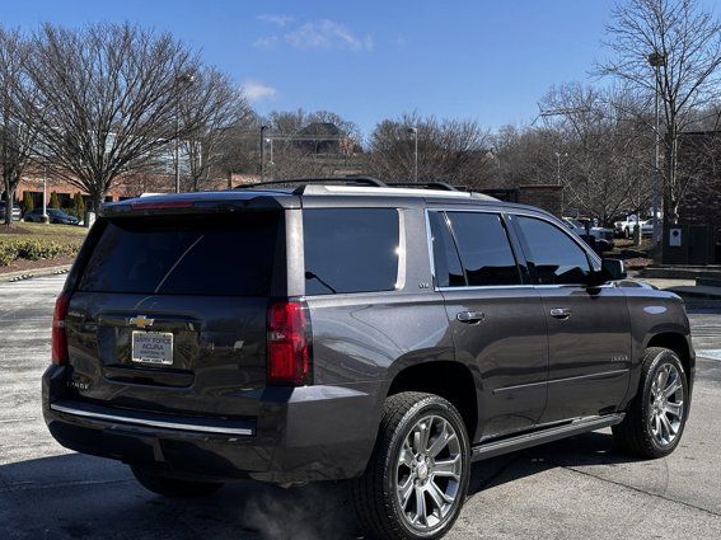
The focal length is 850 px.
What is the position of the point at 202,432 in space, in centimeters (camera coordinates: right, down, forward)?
(-74, 76, 399)

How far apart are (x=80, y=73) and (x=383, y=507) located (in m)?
30.5

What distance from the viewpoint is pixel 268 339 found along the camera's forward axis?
3.93 metres

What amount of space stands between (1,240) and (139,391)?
84.3 ft

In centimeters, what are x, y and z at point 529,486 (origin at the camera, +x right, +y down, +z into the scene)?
(111, 142, 563)

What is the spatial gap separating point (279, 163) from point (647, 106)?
26864mm

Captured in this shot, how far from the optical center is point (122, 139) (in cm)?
3308

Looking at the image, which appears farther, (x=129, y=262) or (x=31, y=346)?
(x=31, y=346)

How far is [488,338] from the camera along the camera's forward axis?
4838mm

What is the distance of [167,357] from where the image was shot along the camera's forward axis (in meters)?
4.19

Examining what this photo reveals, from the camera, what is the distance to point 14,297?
1864 centimetres

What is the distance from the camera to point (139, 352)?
430 cm

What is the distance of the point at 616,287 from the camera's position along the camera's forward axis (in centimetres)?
598

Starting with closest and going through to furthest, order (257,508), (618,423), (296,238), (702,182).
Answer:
(296,238) < (257,508) < (618,423) < (702,182)

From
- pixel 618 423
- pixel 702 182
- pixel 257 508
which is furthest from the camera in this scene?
pixel 702 182

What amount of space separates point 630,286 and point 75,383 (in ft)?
12.6

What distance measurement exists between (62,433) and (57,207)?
247 feet

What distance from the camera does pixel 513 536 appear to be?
4.65 m

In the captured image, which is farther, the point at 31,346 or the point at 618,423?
the point at 31,346

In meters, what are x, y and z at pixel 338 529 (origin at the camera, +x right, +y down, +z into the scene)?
(-0.12, 1.44, 4.74)

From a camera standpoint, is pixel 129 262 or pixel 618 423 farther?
pixel 618 423

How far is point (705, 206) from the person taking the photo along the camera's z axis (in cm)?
3260

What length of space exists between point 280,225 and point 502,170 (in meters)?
51.4
